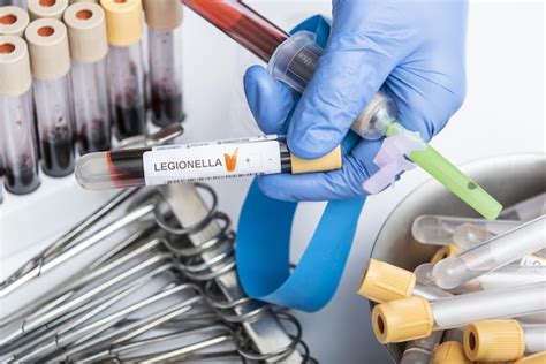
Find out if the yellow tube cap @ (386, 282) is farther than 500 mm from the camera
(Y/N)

Y

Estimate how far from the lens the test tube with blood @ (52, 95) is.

Its depth is about 704 mm.

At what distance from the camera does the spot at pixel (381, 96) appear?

649 mm from the camera.

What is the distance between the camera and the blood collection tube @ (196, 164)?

632 mm or so.

